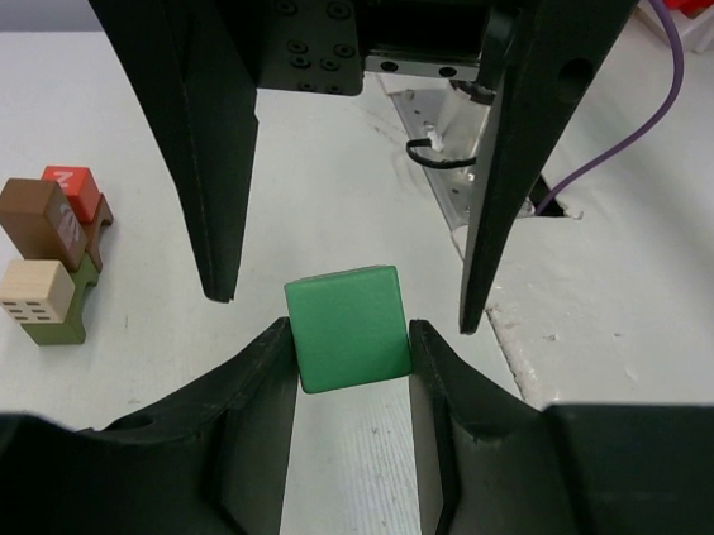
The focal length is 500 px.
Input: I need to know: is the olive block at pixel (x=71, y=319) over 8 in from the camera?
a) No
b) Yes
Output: b)
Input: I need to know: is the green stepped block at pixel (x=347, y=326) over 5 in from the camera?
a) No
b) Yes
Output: b)
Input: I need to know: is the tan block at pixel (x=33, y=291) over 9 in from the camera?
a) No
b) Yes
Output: b)
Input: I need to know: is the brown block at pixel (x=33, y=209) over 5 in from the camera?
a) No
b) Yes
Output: b)
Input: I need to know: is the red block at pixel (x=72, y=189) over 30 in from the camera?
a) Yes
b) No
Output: b)
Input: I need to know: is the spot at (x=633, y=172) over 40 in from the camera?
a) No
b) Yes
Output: a)
